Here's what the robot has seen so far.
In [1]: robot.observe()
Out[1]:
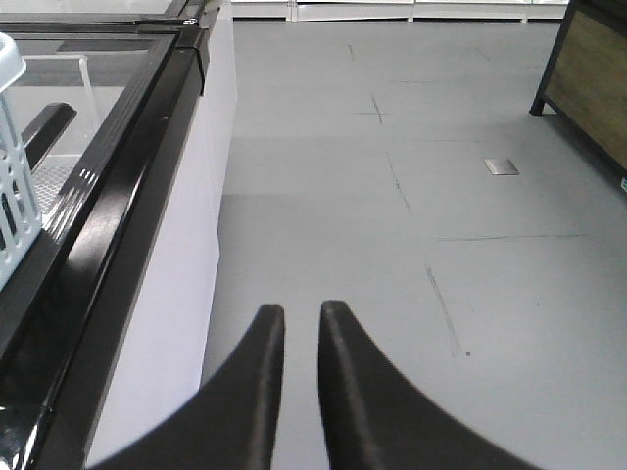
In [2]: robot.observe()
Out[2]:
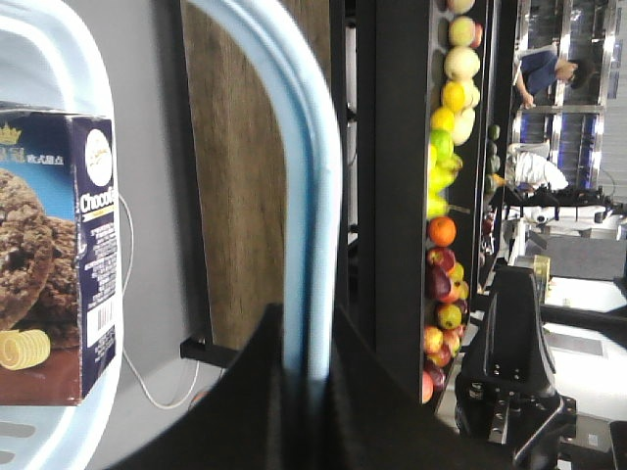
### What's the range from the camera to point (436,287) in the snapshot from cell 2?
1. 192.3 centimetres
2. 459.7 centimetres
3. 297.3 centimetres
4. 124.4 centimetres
4.

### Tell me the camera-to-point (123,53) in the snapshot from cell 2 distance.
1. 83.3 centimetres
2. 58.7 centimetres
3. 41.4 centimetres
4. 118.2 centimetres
4.

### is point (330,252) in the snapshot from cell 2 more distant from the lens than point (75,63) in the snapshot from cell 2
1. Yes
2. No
2.

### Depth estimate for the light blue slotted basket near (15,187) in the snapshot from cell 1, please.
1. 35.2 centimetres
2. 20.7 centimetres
1.

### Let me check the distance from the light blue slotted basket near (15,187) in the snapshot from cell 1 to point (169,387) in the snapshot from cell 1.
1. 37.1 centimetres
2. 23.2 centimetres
1.

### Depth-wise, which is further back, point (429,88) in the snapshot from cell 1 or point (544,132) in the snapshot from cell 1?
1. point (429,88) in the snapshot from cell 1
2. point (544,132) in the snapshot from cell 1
1.

